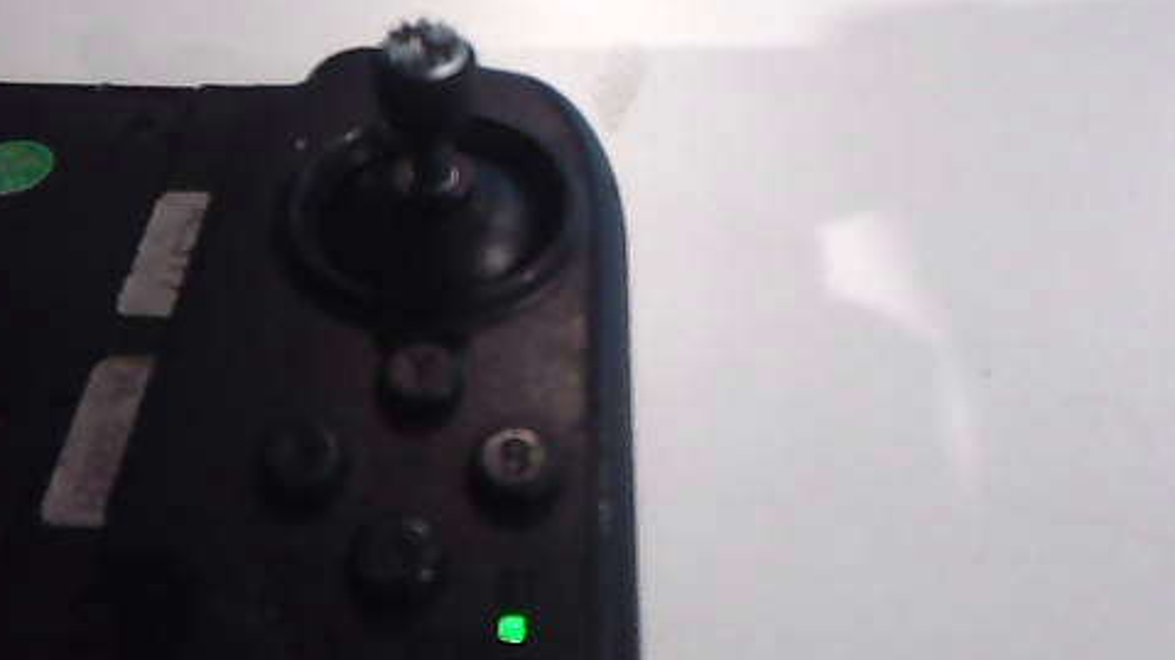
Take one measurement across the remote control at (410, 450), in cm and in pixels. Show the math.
Real size ≈ 4.4 cm
Edge pixels: (128, 450), (629, 450)
Apparent size = 629 - 128 = 501 px
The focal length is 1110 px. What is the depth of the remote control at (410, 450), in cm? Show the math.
Depth = focal length · real size / apparent size = 1110 · 4.4 / 501 = 9.7 cm
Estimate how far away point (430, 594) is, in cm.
8.8
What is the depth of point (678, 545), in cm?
14.0
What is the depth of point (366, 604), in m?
0.088
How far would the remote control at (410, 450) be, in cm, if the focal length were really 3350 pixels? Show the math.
Depth = focal length · real size / apparent size = 3350 · 4.4 / 501 = 29.4 cm
